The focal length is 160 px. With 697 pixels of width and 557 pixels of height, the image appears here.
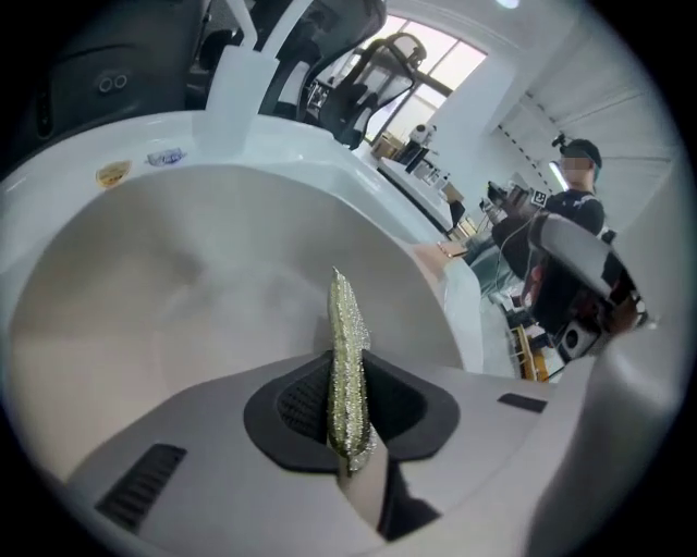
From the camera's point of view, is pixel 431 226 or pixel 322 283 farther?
pixel 431 226

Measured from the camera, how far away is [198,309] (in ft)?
0.401

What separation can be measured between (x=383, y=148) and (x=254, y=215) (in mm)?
4531

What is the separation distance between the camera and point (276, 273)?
0.599 feet

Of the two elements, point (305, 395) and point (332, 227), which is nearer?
point (305, 395)

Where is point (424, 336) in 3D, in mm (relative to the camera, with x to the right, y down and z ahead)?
(76, 62, 147)

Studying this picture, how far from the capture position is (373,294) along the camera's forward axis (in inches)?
7.21

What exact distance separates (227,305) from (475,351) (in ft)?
0.896

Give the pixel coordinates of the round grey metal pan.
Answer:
(163, 305)

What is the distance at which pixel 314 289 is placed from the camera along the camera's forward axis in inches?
7.68

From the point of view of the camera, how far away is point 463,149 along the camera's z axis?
2697 millimetres

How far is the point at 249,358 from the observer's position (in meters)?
0.130

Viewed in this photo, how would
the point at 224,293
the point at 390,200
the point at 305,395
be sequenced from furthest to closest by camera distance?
the point at 390,200
the point at 224,293
the point at 305,395

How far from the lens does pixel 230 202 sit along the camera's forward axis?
0.140 metres

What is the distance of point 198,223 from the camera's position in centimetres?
12.5

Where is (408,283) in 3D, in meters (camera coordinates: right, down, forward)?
(0.066, 0.010, 0.167)

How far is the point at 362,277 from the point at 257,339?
5.06 inches

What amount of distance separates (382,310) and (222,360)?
0.167 meters
